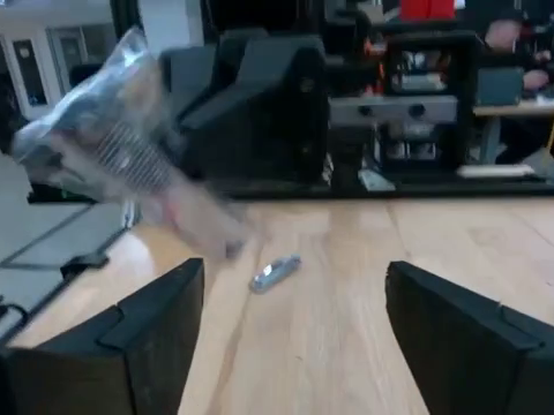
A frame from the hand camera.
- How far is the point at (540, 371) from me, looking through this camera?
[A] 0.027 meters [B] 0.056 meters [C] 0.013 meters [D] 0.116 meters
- B
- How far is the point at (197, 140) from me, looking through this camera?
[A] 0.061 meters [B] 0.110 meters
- B
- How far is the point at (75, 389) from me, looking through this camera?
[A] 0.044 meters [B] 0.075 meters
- A
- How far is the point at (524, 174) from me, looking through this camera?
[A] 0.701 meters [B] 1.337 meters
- A
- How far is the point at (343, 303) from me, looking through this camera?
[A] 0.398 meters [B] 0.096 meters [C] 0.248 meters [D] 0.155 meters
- A
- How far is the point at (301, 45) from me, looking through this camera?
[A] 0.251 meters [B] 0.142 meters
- B
